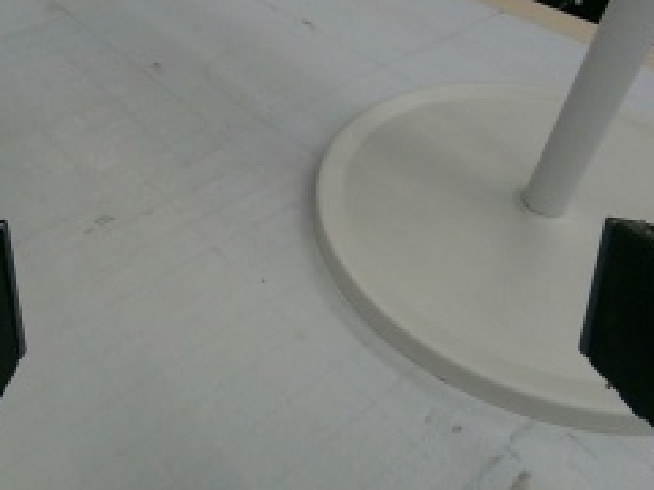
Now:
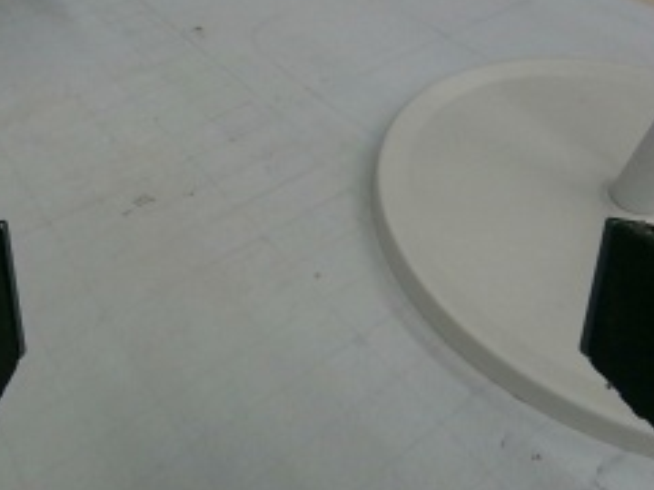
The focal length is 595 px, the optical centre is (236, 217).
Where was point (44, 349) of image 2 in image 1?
hidden
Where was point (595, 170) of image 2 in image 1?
[510, 179]
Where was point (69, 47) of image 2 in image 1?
[35, 84]
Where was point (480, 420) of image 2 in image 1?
[408, 400]
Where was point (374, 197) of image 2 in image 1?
[315, 209]
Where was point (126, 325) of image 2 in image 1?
[88, 330]
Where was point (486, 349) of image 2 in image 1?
[411, 337]
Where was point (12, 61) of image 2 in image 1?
out of view
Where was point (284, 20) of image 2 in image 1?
[236, 55]
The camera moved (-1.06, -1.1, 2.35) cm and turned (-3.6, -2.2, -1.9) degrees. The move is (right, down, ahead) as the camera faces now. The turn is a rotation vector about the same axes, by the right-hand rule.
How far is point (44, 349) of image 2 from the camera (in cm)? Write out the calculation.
Match in image 1: hidden, so can't triangulate
Depth: about 21.1 cm
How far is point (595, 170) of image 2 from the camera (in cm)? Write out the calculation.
Match in image 1: (510, 179)
Lens distortion: small
With the camera's turn undone = (510, 179) rotated by (3.6, 2.2, 1.9) degrees = (542, 150)
Disparity in x = 542 - 595 = -53 px
Pixels from centre = 542 - 236 = 306 px
Depth = (focal length * move right - pixels from centre * move ahead) / disparity = (595 * (-1.06) - 306 * 2.35) / (-53) = (-630.7 - 719.1) / (-53) = -1349.8 / (-53) = 25.5 cm
